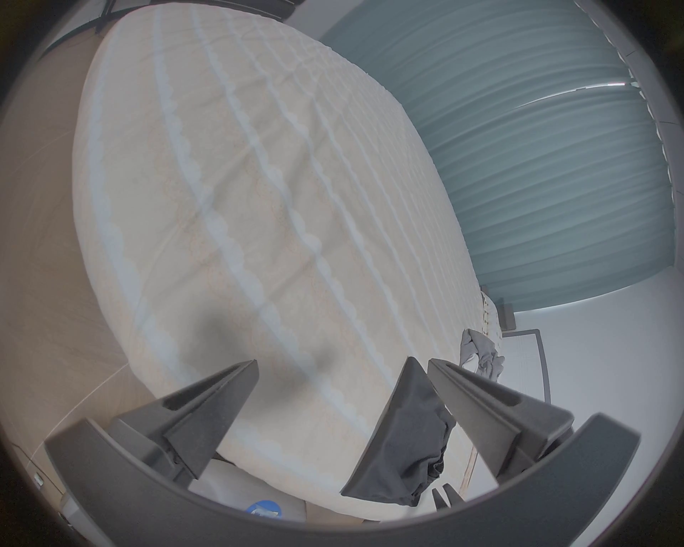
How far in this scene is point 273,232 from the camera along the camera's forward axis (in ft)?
0.525

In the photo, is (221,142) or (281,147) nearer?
(221,142)

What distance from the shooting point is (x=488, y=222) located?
1214 mm

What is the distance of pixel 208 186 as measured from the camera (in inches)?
4.86

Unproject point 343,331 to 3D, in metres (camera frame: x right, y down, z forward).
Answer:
(0.003, 0.062, 0.195)

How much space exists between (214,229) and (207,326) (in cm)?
7.2

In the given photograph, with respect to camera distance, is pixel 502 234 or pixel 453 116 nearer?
pixel 453 116

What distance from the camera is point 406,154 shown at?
0.545 meters

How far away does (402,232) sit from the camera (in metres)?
0.351

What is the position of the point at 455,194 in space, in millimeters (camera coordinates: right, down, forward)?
(917, -637, 1272)

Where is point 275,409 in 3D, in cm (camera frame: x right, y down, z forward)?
(-5.3, 11.1, 12.5)

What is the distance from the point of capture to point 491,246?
128.3 cm

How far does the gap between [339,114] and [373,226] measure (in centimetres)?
24.2

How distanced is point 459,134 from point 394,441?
1.723m

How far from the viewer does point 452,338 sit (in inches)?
18.62

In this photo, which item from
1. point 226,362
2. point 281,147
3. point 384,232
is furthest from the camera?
point 384,232

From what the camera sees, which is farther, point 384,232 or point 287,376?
point 384,232

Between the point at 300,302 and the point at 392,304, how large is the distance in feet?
0.517

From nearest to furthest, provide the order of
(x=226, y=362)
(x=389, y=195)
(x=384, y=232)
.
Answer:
1. (x=226, y=362)
2. (x=384, y=232)
3. (x=389, y=195)

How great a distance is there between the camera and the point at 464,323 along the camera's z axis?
2.043 ft

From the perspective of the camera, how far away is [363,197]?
278 millimetres

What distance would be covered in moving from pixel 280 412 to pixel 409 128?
3.906 ft

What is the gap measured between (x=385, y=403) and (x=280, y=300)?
20.2 centimetres
